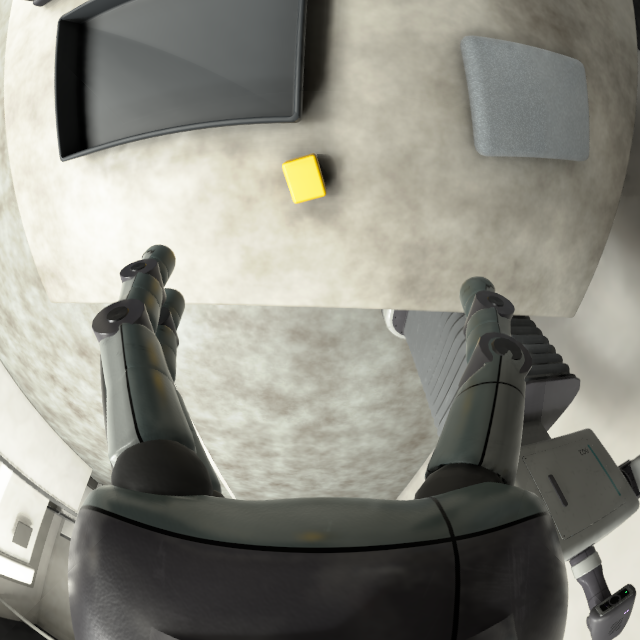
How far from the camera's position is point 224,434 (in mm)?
2217

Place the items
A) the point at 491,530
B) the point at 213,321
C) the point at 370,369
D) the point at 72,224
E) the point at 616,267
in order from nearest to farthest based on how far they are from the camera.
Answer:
the point at 491,530 → the point at 72,224 → the point at 616,267 → the point at 213,321 → the point at 370,369

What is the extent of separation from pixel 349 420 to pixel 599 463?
1.791 m

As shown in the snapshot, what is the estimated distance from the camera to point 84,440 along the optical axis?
2.623 metres

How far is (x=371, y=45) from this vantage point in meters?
0.220

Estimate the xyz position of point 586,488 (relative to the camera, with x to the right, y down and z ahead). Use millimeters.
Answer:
(539, 341, 339)

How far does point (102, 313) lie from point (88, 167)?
0.406 metres

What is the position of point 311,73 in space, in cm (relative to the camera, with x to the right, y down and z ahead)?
(-0.9, -27.5, 24.4)

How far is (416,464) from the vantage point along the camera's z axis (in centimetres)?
261.6

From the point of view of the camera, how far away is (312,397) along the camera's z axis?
6.229ft

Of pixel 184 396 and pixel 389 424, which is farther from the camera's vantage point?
pixel 389 424

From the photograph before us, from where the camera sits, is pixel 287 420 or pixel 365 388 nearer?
pixel 365 388

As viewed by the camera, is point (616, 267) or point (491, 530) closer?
point (491, 530)

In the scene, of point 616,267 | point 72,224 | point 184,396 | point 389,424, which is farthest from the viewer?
point 389,424

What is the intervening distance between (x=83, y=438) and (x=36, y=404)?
0.761 meters

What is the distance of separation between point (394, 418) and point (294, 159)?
82.55 inches

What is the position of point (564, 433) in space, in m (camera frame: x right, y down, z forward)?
(1.140, 0.529, 0.946)

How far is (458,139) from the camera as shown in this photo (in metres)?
0.284

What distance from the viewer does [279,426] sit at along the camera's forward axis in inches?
83.35

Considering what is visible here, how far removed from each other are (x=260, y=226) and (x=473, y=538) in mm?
376

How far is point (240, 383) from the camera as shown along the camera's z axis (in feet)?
5.964

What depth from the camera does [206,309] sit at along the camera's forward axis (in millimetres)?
1470

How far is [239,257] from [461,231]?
31.0cm
